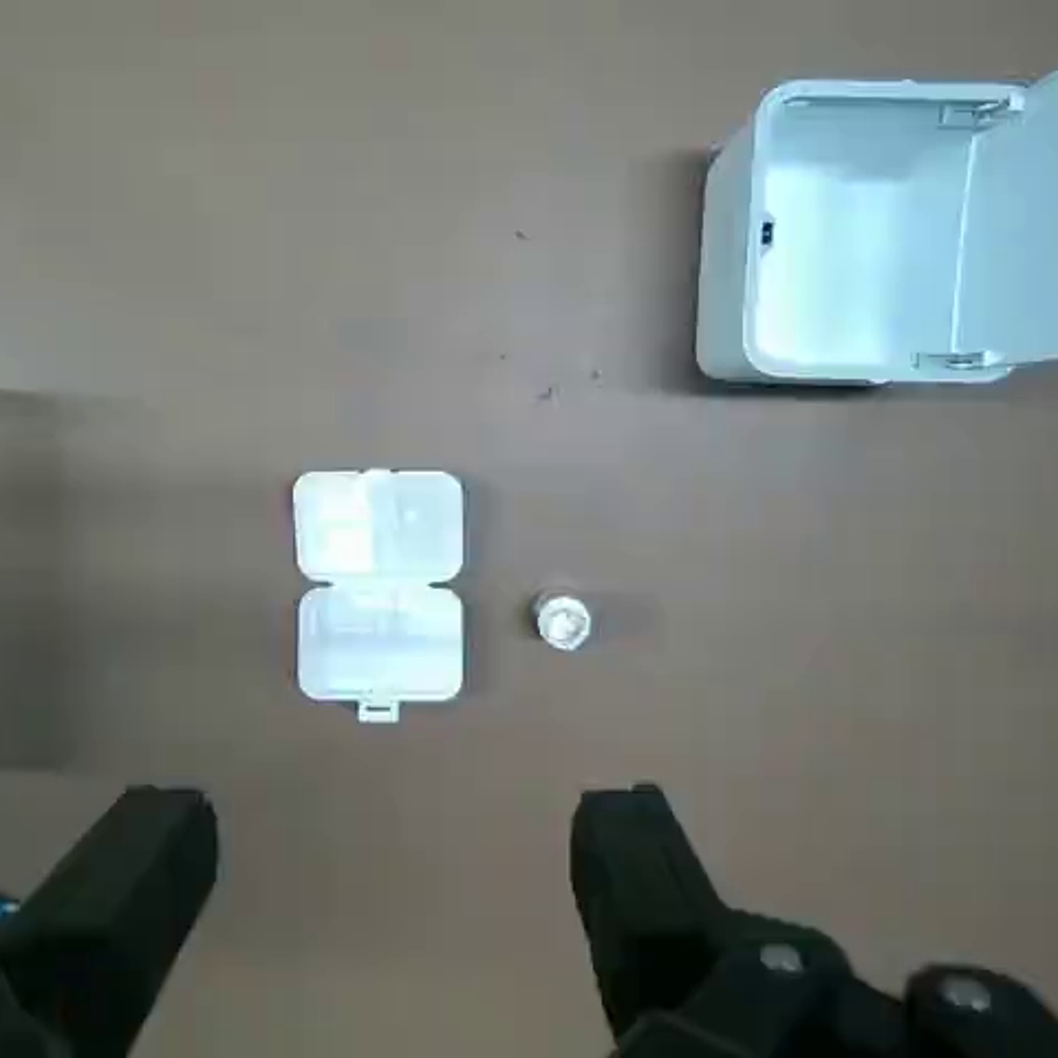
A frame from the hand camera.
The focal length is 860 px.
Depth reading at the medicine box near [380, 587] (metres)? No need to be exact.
0.57 m.
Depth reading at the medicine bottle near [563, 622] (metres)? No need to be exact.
0.54 m.
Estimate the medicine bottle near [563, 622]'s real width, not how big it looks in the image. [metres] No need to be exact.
0.04 m.
